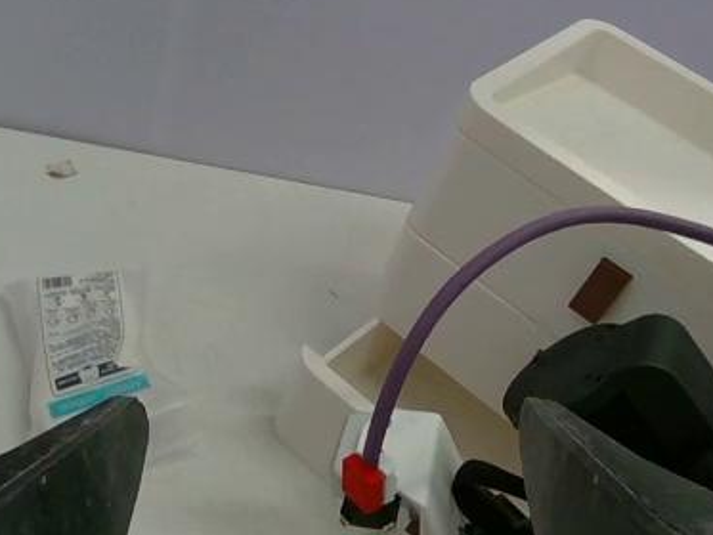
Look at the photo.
Measured from the camera, the farther of pixel (268, 88) and pixel (228, 302) is pixel (268, 88).
Relative to the camera, pixel (524, 394) sits at a depth of 28.6 centimeters.
The camera sees pixel (685, 283) at a depth of 41.9 centimeters.
Relative to the camera, pixel (98, 377) sits at a depth of 46.1 centimeters.
